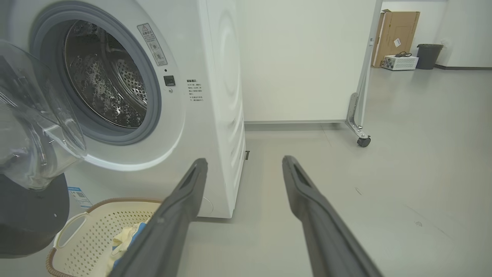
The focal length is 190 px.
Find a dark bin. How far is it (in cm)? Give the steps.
Position in the image: (428, 55)
Opposite edges: (416, 56), (438, 57)
Apparent size = √((438 − 416)² + (57 − 56)²) = 22 px
Real size ≈ 29.1 cm
Depth = focal length × real size / apparent size = 190 × 29.1 / 22 = 251.3 cm
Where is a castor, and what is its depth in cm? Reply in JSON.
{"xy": [363, 141], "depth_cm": 96.4}
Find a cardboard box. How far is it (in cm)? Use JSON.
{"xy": [397, 34], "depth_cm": 234.9}
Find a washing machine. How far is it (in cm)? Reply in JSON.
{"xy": [215, 115], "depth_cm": 43.6}
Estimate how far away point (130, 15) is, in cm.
35.8
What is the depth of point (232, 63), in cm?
59.5
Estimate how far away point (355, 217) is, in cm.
62.5
